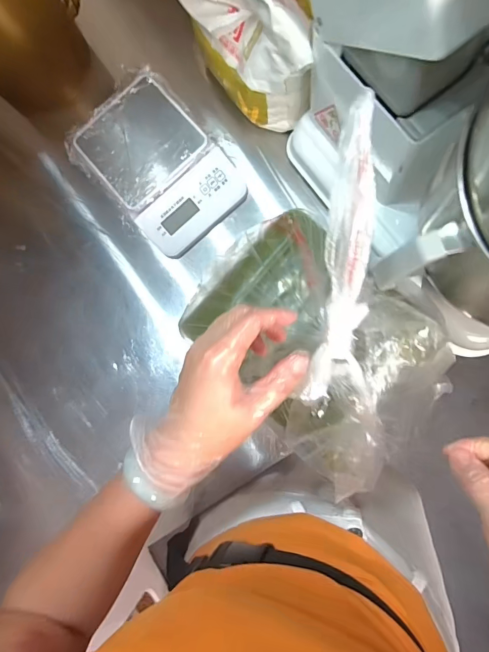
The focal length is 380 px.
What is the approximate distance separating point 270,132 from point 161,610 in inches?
22.55

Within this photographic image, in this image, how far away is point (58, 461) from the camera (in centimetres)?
57.2

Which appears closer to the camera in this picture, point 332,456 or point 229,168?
point 332,456

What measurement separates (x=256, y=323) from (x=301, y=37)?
12.48 inches

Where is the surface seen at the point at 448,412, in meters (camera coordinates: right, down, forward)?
(0.760, 0.322, 1.425)

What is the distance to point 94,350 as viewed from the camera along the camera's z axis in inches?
22.11

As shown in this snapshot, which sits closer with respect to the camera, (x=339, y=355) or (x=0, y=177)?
(x=339, y=355)

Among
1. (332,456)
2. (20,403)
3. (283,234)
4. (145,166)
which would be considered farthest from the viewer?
(20,403)

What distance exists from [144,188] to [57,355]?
276 millimetres

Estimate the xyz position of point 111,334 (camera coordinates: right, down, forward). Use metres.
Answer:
(-0.195, 0.013, 0.562)

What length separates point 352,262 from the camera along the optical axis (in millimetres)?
296

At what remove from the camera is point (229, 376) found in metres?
0.266

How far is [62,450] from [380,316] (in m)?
0.492

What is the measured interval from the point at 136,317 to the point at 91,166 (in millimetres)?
226

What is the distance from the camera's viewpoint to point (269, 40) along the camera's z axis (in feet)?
1.443

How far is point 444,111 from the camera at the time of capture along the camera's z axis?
34.6 centimetres

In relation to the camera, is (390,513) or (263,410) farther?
(390,513)

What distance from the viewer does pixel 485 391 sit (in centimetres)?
133.5

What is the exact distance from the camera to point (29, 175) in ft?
2.121

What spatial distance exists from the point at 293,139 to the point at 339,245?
31.2cm

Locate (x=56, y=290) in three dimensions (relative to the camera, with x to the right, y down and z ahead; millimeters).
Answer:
(-285, -54, 582)

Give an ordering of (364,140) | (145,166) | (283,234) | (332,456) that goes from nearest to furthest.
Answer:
1. (364,140)
2. (332,456)
3. (283,234)
4. (145,166)

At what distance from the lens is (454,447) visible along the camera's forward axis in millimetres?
299
